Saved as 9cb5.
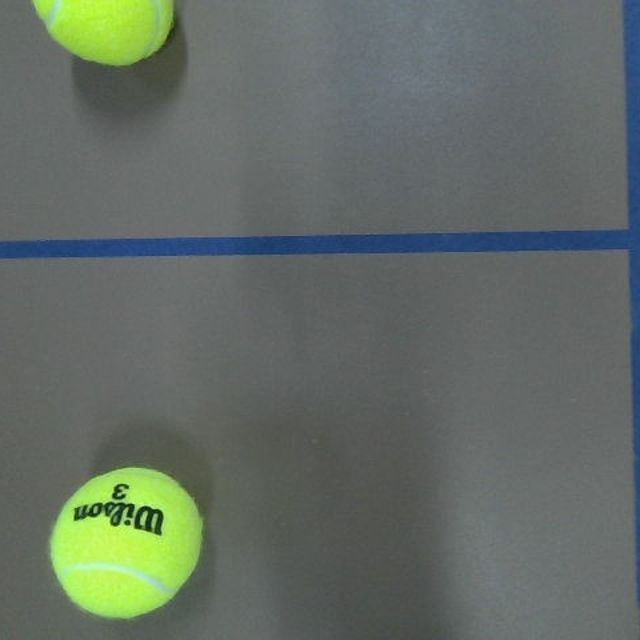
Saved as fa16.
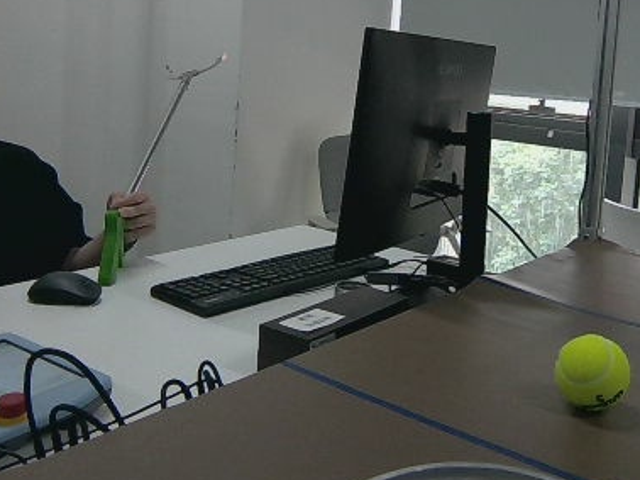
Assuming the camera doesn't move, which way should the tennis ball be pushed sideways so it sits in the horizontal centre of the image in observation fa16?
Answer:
left
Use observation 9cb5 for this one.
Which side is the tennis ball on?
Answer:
left
